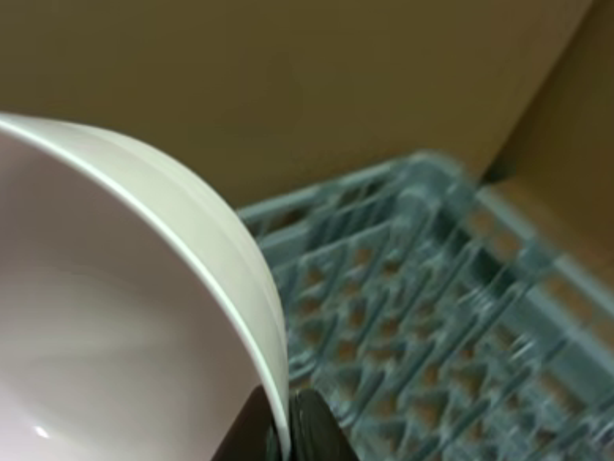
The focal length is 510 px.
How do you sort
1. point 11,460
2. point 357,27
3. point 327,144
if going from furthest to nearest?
point 327,144 > point 357,27 > point 11,460

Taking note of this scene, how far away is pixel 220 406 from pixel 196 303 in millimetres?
29

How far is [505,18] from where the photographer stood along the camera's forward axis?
1.560ft

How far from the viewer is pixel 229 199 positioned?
434 millimetres

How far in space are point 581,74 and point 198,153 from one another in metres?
0.48

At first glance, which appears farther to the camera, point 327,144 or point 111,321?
point 327,144

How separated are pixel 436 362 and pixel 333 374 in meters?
0.09

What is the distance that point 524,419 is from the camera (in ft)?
1.39

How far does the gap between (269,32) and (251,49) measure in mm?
16

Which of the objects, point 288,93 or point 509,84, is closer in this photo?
point 288,93

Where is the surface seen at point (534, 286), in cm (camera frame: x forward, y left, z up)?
(48.0, -20.9, -5.2)

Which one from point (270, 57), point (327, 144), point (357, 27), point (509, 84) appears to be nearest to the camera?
point (270, 57)

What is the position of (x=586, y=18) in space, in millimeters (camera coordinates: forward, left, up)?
(573, -308, 234)

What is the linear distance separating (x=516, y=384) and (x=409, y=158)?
23.0cm

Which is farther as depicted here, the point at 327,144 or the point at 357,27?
the point at 327,144

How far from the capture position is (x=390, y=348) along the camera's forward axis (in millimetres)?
439

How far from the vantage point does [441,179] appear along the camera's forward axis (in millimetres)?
529

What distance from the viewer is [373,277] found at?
19.14 inches

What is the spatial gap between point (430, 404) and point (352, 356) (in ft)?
0.23

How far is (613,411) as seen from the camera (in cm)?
44.1

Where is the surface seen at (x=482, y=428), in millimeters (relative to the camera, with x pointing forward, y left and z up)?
(410, -138, -156)

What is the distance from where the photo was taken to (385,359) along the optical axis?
1.415 ft

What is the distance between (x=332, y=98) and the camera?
1.368ft
